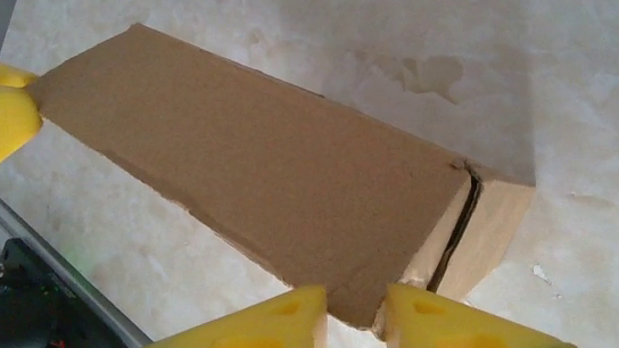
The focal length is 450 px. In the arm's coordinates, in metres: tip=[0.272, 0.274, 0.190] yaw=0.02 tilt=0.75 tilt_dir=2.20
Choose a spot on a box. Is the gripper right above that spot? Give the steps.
Box: pixel (337, 200)
Spot straight below the gripper: (364, 303)
Offset right in the image ~ -0.014 m
Offset up in the image ~ 0.022 m
Image right, in the arm's axes = (cos(yaw), sin(yaw)) = (cos(0.02), sin(0.02)) = (1.000, 0.020)
Image up, in the arm's axes = (-sin(yaw), cos(yaw)) = (-0.020, 1.000)
Move = offset right * image right + offset up * image up = -0.014 * (1.000, 0.020) + 0.022 * (-0.020, 1.000) = (-0.014, 0.022) m
Target = tip + move = (0.272, 0.274) + (-0.014, 0.022) = (0.258, 0.296) m
Distance to move = sqrt((-0.014)**2 + 0.022**2) = 0.026 m
Lined up (within 0.02 m)? 0.026 >= 0.02, so no
